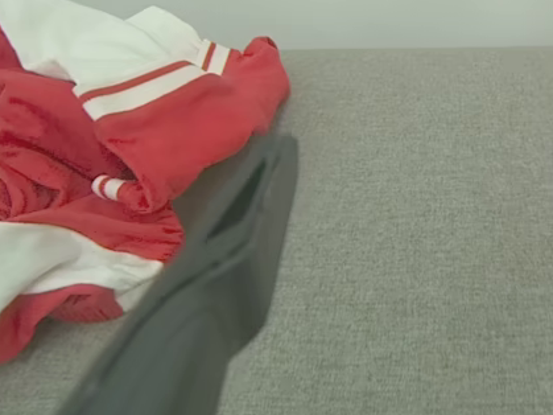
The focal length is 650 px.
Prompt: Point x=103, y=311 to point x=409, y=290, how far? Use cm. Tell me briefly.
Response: approx 12.6 cm

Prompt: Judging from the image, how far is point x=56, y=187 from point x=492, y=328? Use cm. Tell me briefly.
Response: Close to 20.0 cm.

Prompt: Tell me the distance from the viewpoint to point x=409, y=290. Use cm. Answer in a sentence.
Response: Point x=409, y=290 sits about 26.8 cm away.

